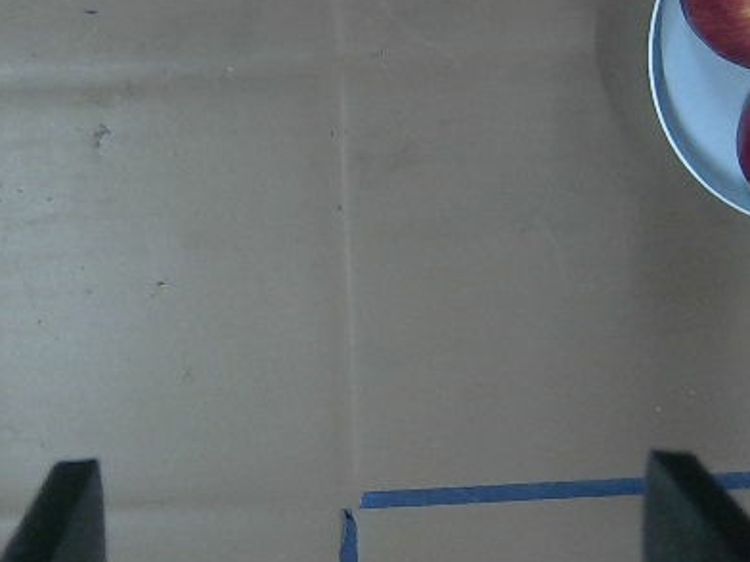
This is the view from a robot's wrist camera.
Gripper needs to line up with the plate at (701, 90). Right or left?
right
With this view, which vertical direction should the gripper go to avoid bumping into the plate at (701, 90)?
down
